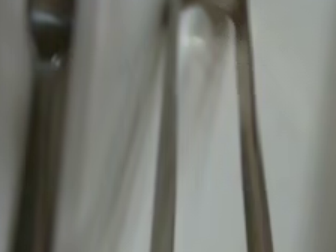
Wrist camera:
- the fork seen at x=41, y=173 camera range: 17.3 cm
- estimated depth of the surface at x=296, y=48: 15.2 cm
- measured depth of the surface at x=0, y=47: 17.6 cm
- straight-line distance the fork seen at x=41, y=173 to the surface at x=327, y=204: 9.7 cm
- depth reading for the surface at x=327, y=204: 14.8 cm
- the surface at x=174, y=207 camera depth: 16.0 cm
